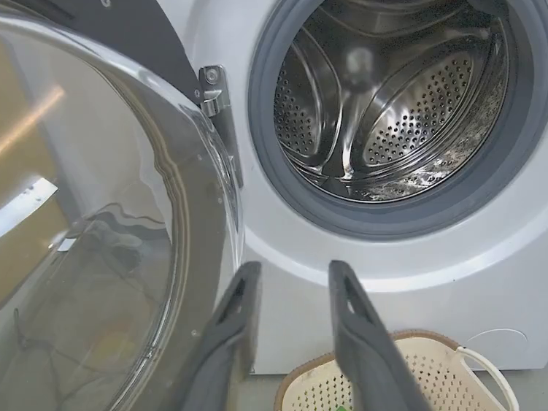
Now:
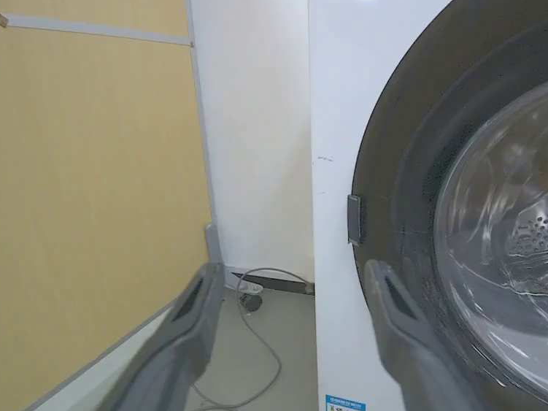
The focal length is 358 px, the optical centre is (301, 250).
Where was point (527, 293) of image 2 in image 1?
[381, 201]
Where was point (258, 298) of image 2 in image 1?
[136, 252]
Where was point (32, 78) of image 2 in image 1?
out of view
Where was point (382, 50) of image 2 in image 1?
out of view
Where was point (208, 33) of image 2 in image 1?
out of view
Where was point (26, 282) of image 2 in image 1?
out of view
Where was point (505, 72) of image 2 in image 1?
out of view
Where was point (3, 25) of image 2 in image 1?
out of view
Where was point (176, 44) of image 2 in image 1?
out of view
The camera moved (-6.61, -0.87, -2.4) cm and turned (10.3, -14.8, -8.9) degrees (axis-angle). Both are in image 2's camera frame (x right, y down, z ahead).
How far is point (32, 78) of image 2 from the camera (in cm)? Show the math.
Match in image 1: out of view, so can't triangulate
Estimated depth ~ 61.8 cm
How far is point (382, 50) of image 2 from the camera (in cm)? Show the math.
Match in image 1: out of view, so can't triangulate
Estimated depth ~ 37.7 cm
